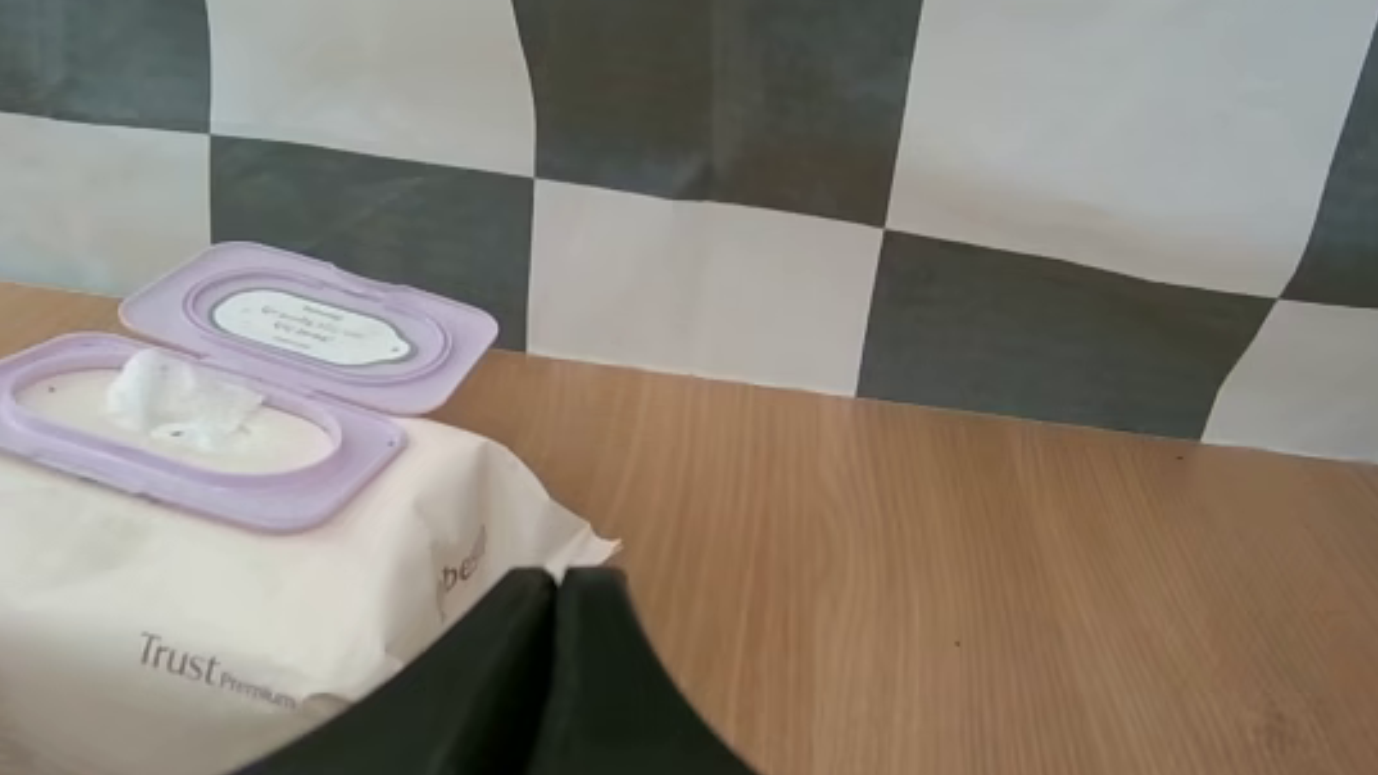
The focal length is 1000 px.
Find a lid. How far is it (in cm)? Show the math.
Position in the image: (275, 316)
Opposite edges: (158, 282), (469, 371)
Size in the image = √((469 - 158)² + (371 - 282)²) = 323 px
Physical size ≈ 11.1 cm
Depth = focal length · physical size / size in the image = 1000 · 11.1 / 323 = 34.4 cm
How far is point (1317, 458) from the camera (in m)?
0.442
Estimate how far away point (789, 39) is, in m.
0.373
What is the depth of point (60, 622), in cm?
21.2
